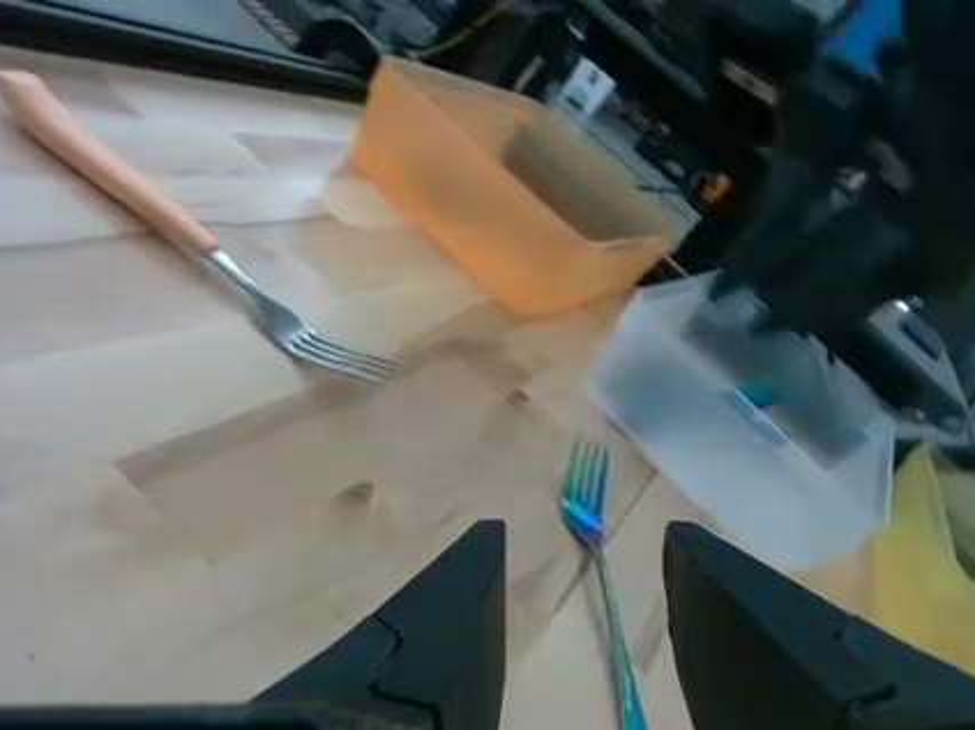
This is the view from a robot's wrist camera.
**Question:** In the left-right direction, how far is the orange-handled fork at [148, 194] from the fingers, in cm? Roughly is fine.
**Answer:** About 17 cm to the left, I think.

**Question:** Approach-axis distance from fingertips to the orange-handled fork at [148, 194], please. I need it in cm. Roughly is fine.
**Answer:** 23 cm ahead.

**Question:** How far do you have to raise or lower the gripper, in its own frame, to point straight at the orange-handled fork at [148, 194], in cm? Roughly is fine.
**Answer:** It's 4 cm up in the gripper's frame.

